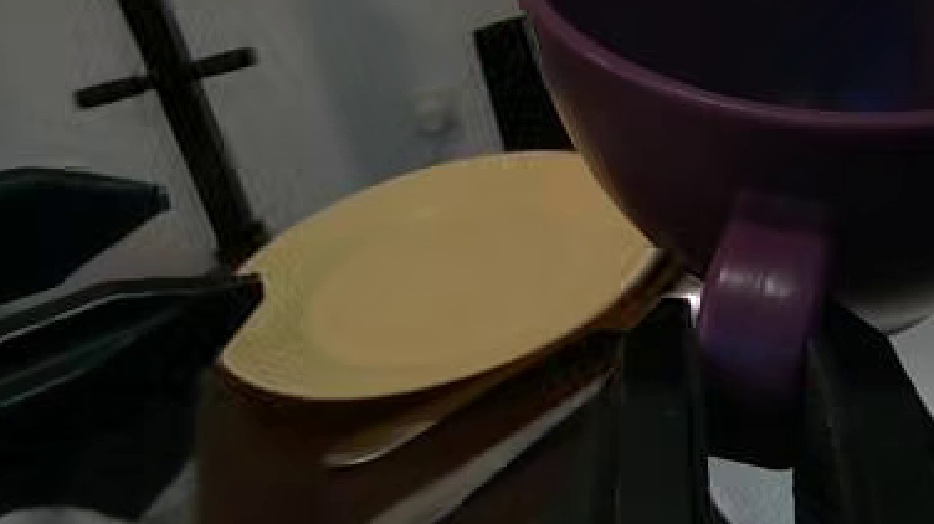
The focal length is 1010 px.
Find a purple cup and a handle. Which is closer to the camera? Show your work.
Purple cup: pixel (865, 33), depth ≈ 17.2 cm
Handle: pixel (766, 276), depth ≈ 9.7 cm
Comparison: 9.7 < 17.2
Closer: handle
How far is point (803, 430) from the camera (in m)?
0.095
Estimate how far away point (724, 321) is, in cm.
9.7
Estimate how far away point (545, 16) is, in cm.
11.0
